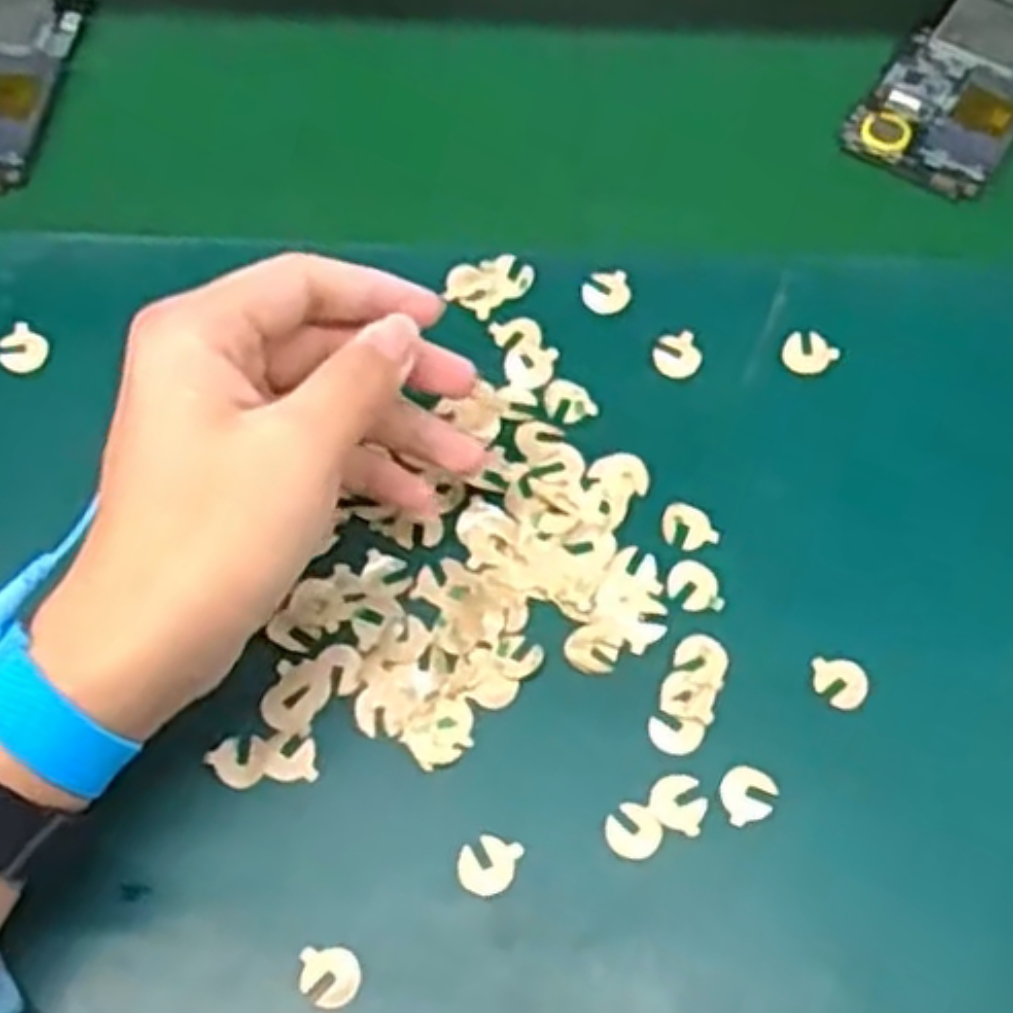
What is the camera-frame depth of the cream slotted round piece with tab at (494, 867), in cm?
40.3
